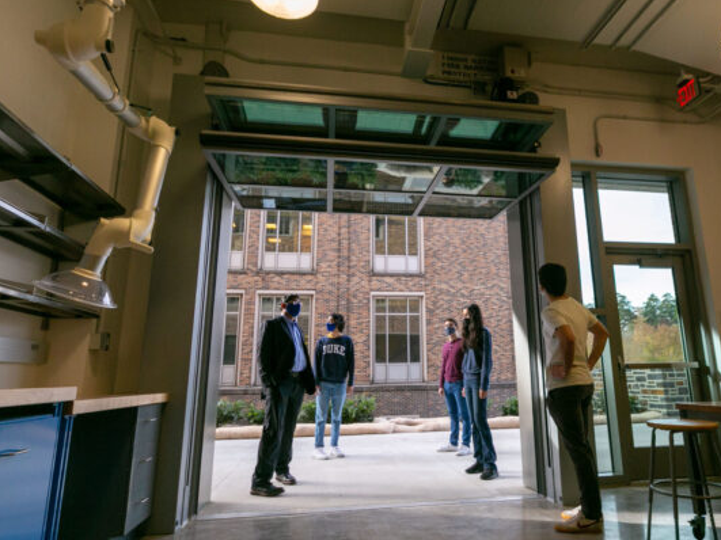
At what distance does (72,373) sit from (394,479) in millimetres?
2738

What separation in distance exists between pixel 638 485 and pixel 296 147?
3.87m

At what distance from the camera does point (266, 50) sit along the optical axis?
4.14m

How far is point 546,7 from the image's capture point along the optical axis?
11.3ft

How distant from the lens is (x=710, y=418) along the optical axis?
2.45 m

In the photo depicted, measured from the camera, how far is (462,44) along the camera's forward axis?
4.21 metres

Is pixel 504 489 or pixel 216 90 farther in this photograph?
pixel 504 489

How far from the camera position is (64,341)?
3032 millimetres

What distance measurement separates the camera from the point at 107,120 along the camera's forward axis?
335cm

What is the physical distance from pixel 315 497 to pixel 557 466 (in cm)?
186

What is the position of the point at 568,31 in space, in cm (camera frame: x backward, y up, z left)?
(-367, 196, -172)

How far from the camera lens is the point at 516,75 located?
13.2ft

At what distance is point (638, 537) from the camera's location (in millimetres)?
2553

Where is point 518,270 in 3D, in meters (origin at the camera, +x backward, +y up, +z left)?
(-4.00, 0.00, -1.39)

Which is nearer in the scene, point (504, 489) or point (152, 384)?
point (152, 384)

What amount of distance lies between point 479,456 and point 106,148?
3919mm

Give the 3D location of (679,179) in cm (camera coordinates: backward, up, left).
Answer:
(-444, 92, -326)

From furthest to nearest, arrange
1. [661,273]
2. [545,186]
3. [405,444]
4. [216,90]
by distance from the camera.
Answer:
[405,444] > [661,273] > [545,186] > [216,90]

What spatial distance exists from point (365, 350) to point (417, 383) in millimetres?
1560

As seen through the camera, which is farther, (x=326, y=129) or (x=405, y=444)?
(x=405, y=444)

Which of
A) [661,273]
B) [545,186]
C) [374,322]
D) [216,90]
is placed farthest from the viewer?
[374,322]

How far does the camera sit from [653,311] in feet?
13.8

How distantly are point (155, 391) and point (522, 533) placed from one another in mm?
2428
